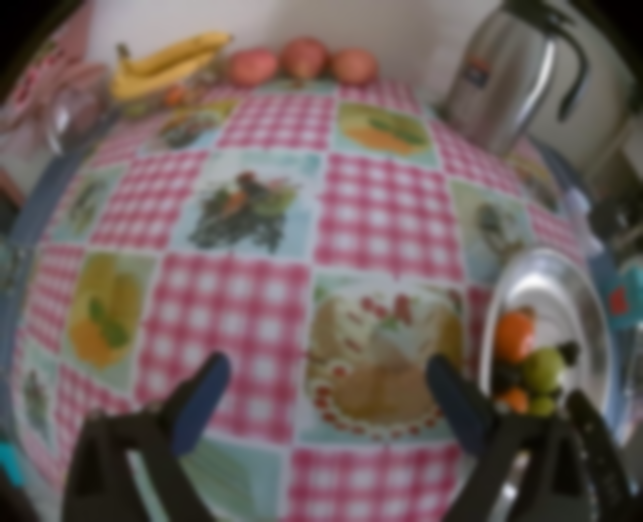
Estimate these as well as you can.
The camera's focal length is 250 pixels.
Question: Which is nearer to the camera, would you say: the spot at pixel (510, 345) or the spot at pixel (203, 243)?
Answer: the spot at pixel (510, 345)

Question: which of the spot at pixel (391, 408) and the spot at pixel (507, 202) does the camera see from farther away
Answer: the spot at pixel (507, 202)

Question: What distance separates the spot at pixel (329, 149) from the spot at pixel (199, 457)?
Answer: 11 inches

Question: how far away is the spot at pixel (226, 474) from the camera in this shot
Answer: 5 inches

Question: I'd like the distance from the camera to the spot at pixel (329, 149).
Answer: 9 inches

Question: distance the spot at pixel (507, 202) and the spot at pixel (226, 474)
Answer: 14 inches

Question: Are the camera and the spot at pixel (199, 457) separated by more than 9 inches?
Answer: no

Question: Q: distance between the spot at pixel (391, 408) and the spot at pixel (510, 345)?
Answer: 4 inches

